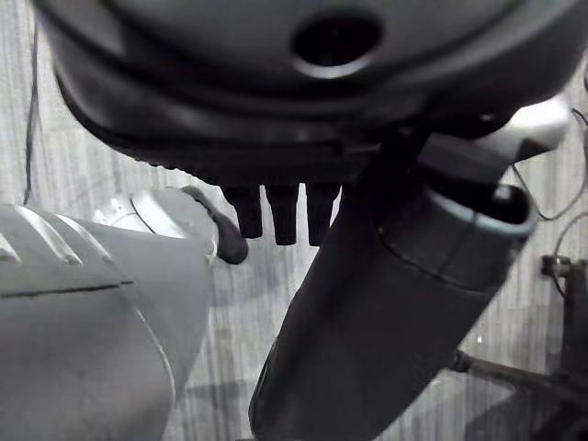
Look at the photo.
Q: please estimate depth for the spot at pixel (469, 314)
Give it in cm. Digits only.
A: 6.2
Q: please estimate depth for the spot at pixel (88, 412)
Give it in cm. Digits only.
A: 11.5
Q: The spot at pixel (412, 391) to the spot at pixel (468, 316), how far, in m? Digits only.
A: 0.032
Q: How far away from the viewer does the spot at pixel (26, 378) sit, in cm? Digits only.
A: 9.6
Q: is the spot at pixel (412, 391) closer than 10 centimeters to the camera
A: Yes.
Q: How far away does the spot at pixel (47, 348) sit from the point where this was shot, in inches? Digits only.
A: 4.2
